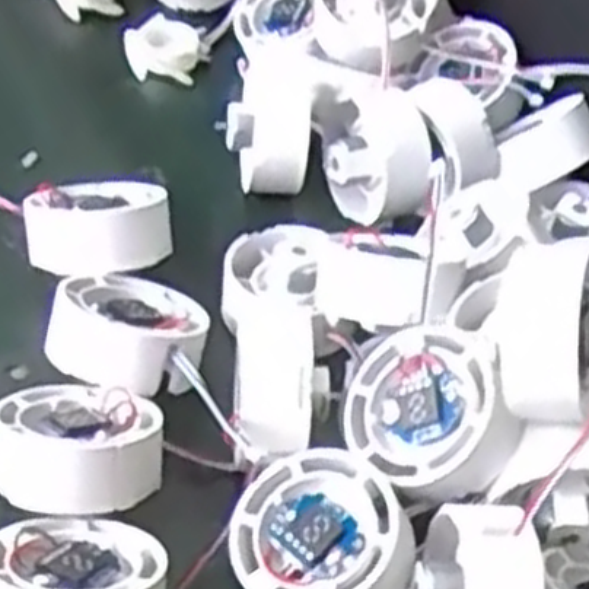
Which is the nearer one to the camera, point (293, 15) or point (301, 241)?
point (301, 241)

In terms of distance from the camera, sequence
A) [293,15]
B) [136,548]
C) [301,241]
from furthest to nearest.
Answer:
[293,15], [301,241], [136,548]

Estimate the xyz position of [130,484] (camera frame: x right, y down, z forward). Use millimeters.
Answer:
(-52, 60, 354)

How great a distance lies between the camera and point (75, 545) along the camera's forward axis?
33.5 cm

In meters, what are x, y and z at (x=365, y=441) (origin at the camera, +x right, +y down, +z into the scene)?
(0.023, 0.049, 0.370)

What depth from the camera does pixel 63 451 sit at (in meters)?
0.35

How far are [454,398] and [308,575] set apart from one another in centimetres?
7.4

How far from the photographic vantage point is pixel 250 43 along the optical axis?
22.19 inches

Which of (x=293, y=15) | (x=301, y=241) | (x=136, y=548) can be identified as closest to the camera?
(x=136, y=548)

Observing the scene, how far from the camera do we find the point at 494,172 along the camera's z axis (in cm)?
49.0

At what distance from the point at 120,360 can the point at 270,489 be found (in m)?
0.07

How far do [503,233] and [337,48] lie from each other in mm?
133

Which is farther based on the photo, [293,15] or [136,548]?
[293,15]

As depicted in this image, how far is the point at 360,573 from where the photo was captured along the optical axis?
33.2 cm

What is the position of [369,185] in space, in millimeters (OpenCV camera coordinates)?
(33, -46, 497)

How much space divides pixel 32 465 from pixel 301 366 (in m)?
0.09

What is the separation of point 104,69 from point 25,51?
0.125ft

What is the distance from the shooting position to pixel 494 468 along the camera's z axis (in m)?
0.36

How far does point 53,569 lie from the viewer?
32.1 cm

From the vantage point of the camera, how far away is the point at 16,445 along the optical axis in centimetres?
35.4

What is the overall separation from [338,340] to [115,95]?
0.670 feet

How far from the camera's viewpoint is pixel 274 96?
50.9 cm
